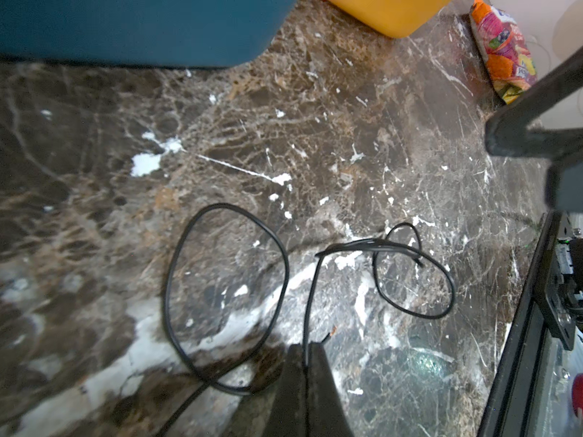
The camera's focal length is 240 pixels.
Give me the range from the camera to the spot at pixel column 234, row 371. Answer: In this image, the depth of the spot at pixel column 234, row 371 is roughly 9.3 cm.
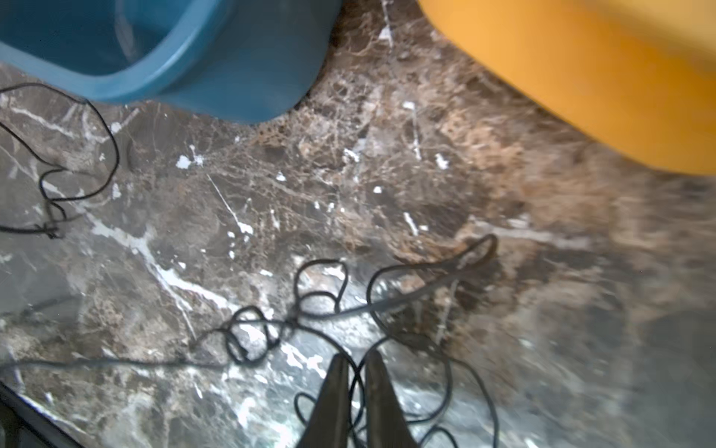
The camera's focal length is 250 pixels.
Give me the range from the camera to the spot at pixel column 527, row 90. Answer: In this image, the depth of the spot at pixel column 527, row 90 is roughly 8.3 cm.
